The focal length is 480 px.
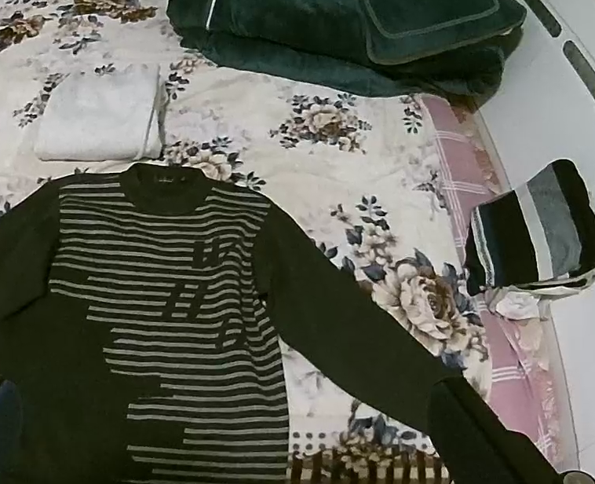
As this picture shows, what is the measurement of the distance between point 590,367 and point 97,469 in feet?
2.550

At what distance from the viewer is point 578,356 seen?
0.751m

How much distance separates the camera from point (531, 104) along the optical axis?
945mm

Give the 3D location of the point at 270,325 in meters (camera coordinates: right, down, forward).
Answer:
(-0.040, 0.127, 0.752)

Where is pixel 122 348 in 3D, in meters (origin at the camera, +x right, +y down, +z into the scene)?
(-0.253, 0.158, 0.692)

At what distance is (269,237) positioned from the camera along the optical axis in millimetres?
828

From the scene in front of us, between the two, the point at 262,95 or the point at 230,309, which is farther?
the point at 262,95

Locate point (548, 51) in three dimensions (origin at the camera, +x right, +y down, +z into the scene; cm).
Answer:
(52.4, -38.0, 88.1)

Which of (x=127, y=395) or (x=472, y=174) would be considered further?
(x=472, y=174)

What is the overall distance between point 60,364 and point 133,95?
1.719ft

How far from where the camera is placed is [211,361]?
2.313 ft

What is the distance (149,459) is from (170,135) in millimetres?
600

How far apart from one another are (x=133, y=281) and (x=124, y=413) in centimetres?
21.2

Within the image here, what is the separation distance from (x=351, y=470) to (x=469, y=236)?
1.569 ft

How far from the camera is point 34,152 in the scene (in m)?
0.861

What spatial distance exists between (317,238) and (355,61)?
0.454 metres

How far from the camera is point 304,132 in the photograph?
0.999 metres

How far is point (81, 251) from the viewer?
765mm

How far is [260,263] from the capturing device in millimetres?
800

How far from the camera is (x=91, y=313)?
716 millimetres
